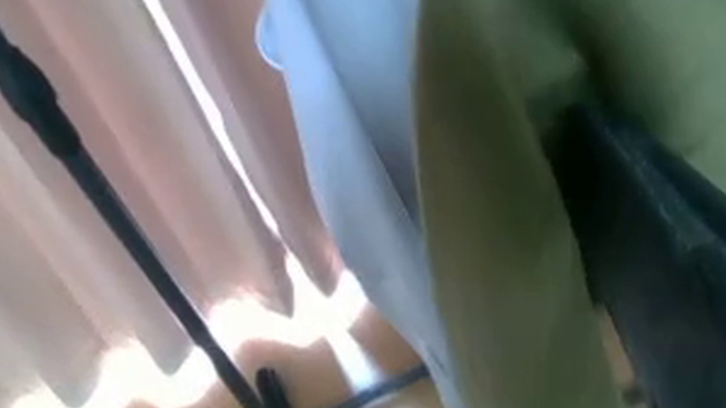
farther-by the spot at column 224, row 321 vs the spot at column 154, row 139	291 millimeters
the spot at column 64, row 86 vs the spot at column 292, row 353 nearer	The spot at column 64, row 86
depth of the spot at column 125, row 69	902 millimeters
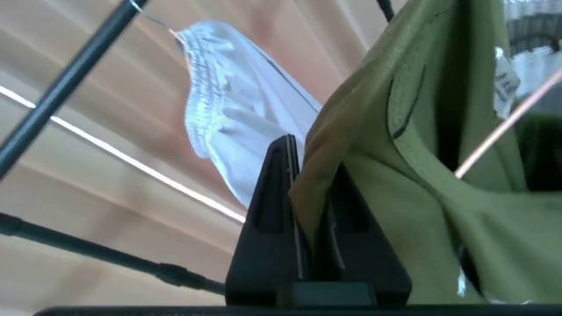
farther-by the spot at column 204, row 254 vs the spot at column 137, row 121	216 millimeters
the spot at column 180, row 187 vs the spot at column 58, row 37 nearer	The spot at column 58, row 37
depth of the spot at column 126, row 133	689 millimeters
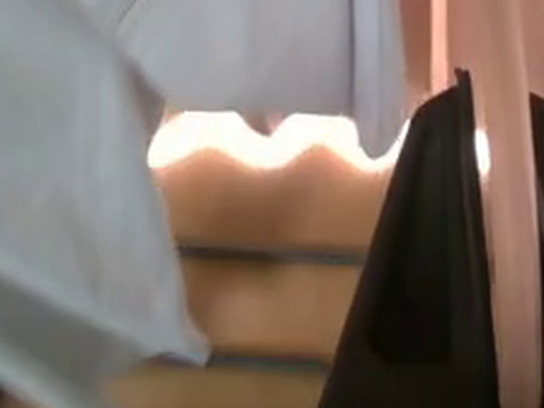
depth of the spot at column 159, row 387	1107 millimeters
